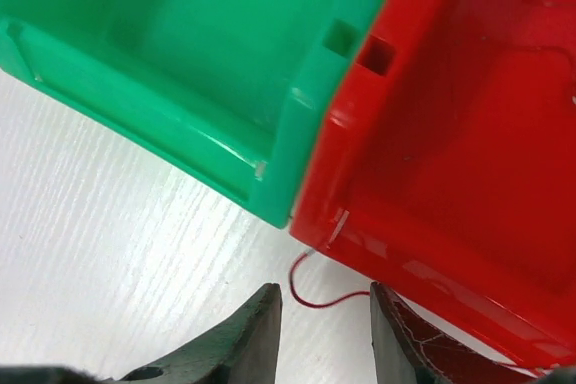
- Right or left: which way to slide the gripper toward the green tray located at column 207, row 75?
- left
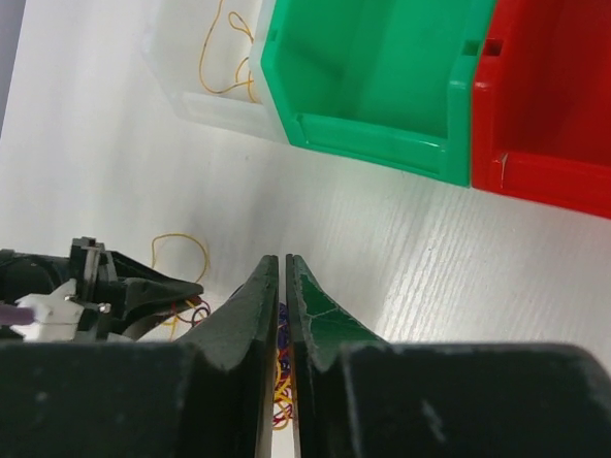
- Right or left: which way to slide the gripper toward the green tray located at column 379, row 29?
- right
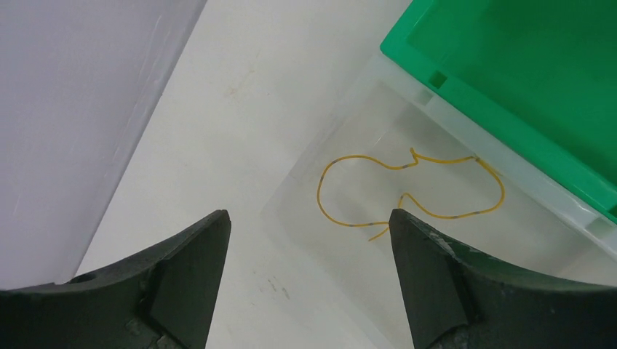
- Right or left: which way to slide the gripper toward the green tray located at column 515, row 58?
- right
